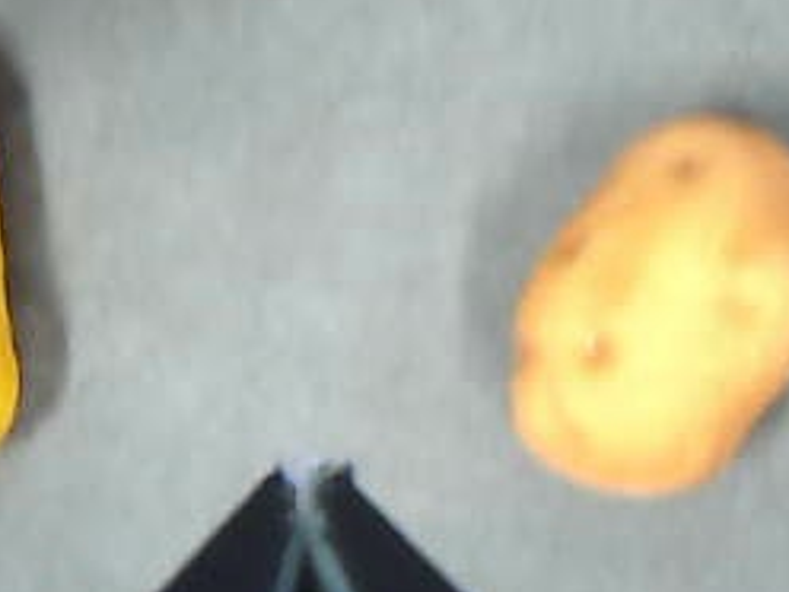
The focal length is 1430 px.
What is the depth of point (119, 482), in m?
0.434
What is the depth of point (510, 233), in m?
0.398
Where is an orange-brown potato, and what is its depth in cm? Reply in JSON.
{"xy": [679, 300], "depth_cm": 32.0}
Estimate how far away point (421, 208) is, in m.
0.410
